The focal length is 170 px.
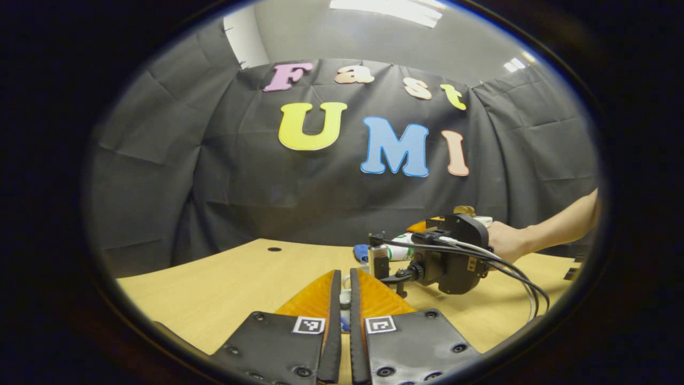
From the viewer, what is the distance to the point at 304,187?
30.09 inches

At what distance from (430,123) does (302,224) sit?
926 mm

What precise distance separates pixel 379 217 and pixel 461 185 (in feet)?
1.76

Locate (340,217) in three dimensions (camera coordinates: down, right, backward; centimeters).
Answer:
(11.1, -2.5, -78.0)

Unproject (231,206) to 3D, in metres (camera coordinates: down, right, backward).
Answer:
(0.053, -0.545, -0.692)

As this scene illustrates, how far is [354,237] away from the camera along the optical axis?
78.5 cm

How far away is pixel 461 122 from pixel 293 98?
3.469 ft

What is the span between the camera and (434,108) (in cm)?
83.0

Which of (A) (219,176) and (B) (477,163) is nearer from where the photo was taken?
(A) (219,176)

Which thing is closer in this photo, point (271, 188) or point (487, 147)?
point (271, 188)

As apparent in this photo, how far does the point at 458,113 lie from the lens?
844 millimetres

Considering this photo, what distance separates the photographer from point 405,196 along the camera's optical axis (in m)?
0.80

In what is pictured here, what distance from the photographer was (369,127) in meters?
0.79

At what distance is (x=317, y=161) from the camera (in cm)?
76.8

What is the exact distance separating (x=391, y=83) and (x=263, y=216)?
3.726 feet

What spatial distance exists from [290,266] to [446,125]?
44.30 inches

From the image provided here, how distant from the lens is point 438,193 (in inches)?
31.87

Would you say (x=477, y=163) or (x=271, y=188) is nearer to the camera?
(x=271, y=188)

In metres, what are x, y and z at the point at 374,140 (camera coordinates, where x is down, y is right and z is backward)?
(-0.307, 0.138, -0.790)

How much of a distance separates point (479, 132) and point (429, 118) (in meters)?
0.44

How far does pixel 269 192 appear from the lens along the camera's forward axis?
73.7 cm
